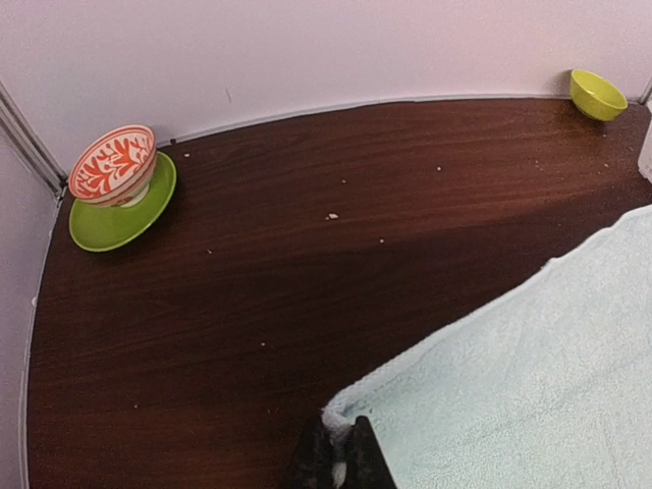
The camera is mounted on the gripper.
Question: Can you tell how far the spot at (498, 334) is from the camera? Use a full sentence.
Answer: The spot at (498, 334) appears at a camera distance of 24.4 centimeters.

Question: The spot at (267, 158) — depth? Use a full sentence.
Answer: The z-distance from the camera to the spot at (267, 158) is 38.6 centimeters.

Question: Work out how far the spot at (293, 64) is from the camera's viewpoint. Use a full sentence.
Answer: The depth of the spot at (293, 64) is 39.1 centimeters.

